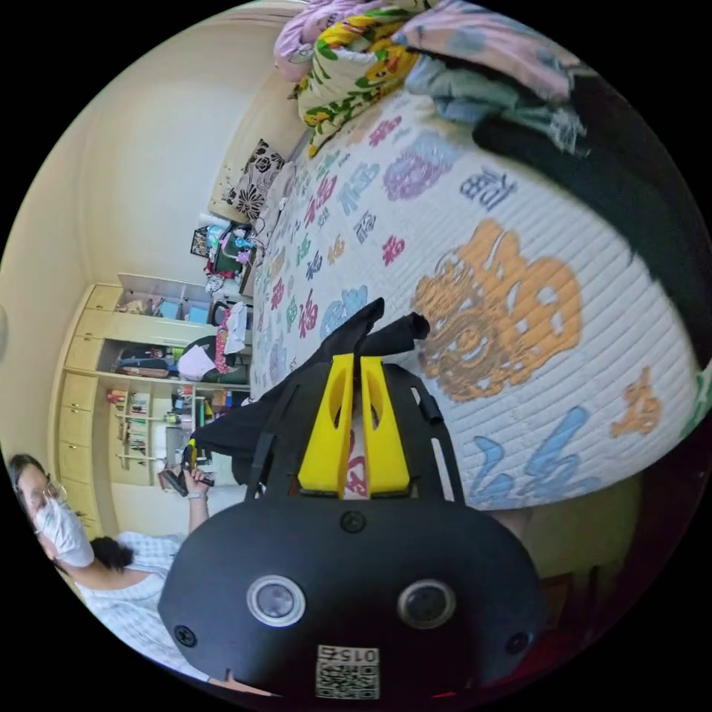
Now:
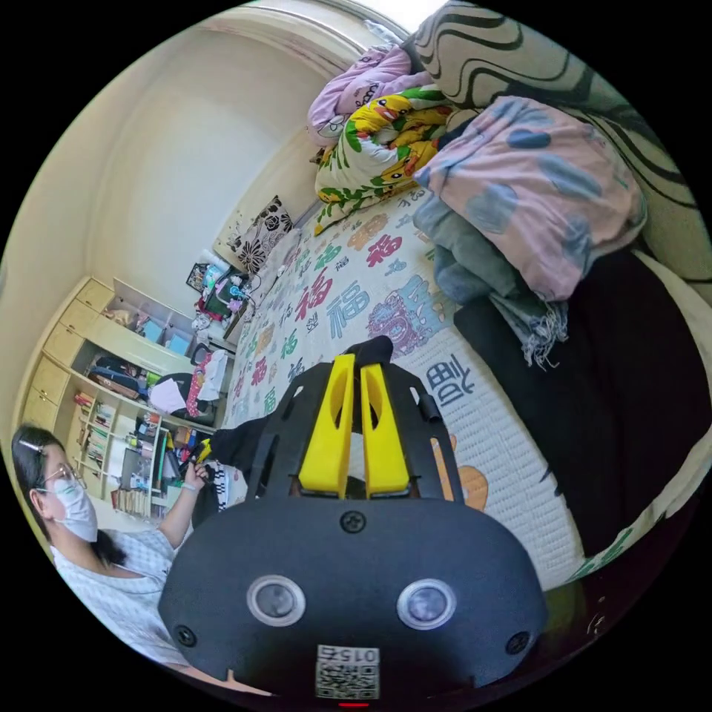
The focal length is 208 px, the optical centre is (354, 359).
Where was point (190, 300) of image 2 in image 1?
[198, 266]
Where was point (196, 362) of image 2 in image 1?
[217, 322]
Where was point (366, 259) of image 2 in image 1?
[369, 144]
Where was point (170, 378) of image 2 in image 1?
[195, 345]
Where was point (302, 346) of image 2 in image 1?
[317, 241]
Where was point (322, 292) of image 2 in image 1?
[328, 190]
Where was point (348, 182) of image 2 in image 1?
[333, 93]
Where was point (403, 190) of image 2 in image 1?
[392, 90]
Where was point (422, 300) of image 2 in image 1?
[436, 144]
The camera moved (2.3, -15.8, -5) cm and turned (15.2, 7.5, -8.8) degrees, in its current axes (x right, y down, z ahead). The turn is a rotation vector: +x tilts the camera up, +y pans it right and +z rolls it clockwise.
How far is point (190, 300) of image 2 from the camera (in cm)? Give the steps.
Same point in image 1: (198, 266)
Lens distortion: too large to triangulate
Estimated depth ~ 209.7 cm
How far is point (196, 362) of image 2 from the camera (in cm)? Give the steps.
Same point in image 1: (217, 322)
Lens distortion: too large to triangulate
Estimated depth ~ 173.2 cm
